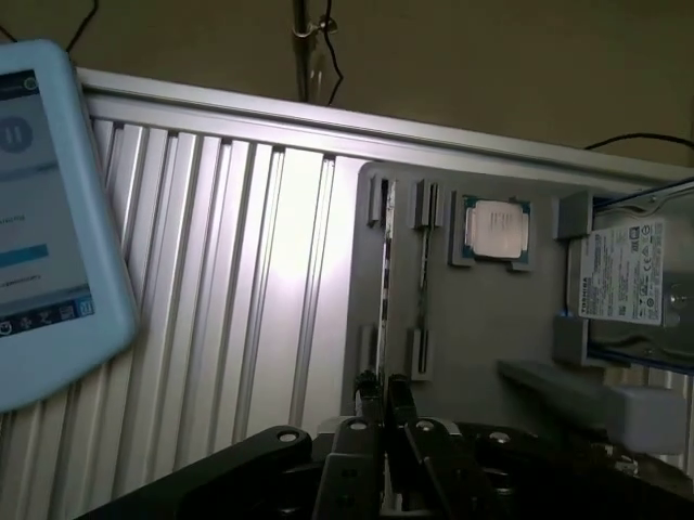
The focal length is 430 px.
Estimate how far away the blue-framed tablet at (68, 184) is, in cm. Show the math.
Actual size ~ 20.9 cm
Opposite edges: (68, 59), (68, 382)
Size in the image = 382 - 59 = 323 px
Distance from the camera = focal length * actual size / size in the image = 430 * 20.9 / 323 = 27.8 cm
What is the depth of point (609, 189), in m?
0.354
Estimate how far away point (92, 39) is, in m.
1.117
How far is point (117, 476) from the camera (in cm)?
30.1
